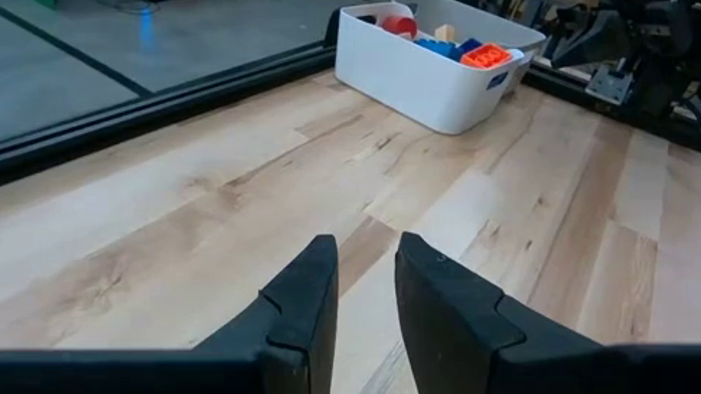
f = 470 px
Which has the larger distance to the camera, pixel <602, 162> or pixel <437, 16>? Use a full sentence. Between pixel <602, 162> and pixel <437, 16>, the object deeper in the scene is pixel <437, 16>.
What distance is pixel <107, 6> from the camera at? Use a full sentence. From where the picture was taken, pixel <107, 6> is about 297.2 centimeters away.
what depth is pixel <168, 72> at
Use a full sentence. The estimated depth of pixel <168, 72> from the camera is 236.7 centimeters.
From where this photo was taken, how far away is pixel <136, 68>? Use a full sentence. Seen from the camera, pixel <136, 68> lies at a depth of 233.0 centimeters.
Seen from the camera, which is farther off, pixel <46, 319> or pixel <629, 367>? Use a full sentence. From the camera's viewpoint, the farther of pixel <46, 319> and pixel <629, 367> is pixel <46, 319>.
